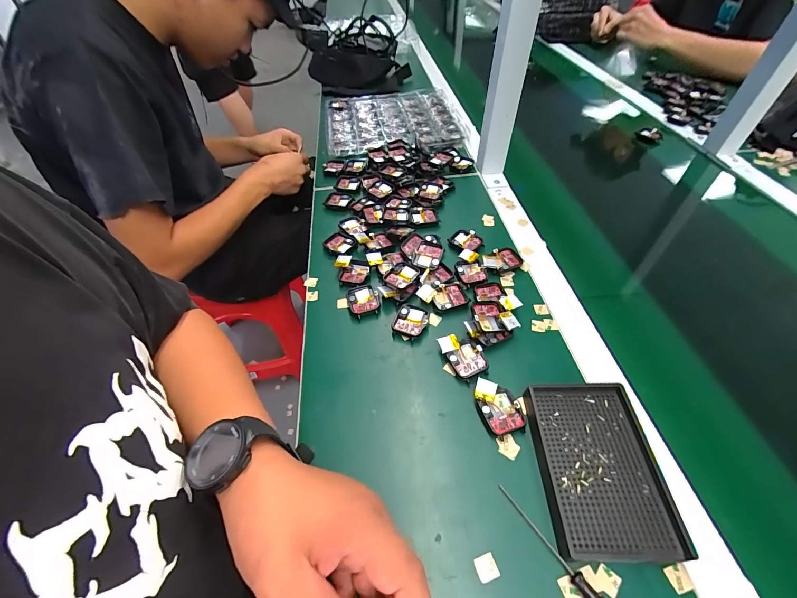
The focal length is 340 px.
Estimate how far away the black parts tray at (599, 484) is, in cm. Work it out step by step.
Edge pixels: (590, 383), (632, 563)
Physical size ≈ 15.9 cm
Size in the image = sqrt((632 - 590)^2 + (563 - 383)^2) = 185 px
Depth = focal length * physical size / size in the image = 340 * 15.9 / 185 = 29.2 cm
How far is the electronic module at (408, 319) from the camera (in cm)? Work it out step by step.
Edge pixels: (396, 314), (427, 326)
Physical size ≈ 3.9 cm
Size in the image = sqrt((427 - 396)^2 + (326 - 314)^2) = 33 px
Depth = focal length * physical size / size in the image = 340 * 3.9 / 33 = 40.2 cm
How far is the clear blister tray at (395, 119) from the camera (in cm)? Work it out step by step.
Edge pixels: (327, 128), (455, 117)
Physical size ≈ 28.0 cm
Size in the image = sqrt((455 - 327)^2 + (128 - 117)^2) = 128 px
Depth = focal length * physical size / size in the image = 340 * 28.0 / 128 = 74.4 cm
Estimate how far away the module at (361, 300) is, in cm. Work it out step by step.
Edge pixels: (348, 306), (379, 295)
Physical size ≈ 4.1 cm
Size in the image = sqrt((379 - 348)^2 + (306 - 295)^2) = 33 px
Depth = focal length * physical size / size in the image = 340 * 4.1 / 33 = 42.2 cm
